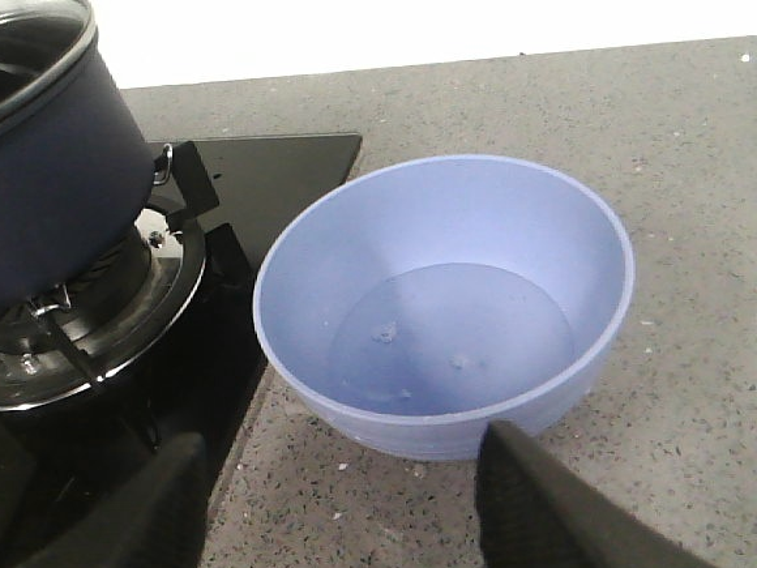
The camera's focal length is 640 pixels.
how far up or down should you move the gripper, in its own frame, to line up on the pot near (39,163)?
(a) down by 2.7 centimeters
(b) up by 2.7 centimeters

b

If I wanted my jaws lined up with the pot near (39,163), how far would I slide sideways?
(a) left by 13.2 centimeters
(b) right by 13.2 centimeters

a

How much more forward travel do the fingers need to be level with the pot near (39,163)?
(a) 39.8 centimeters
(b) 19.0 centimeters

b

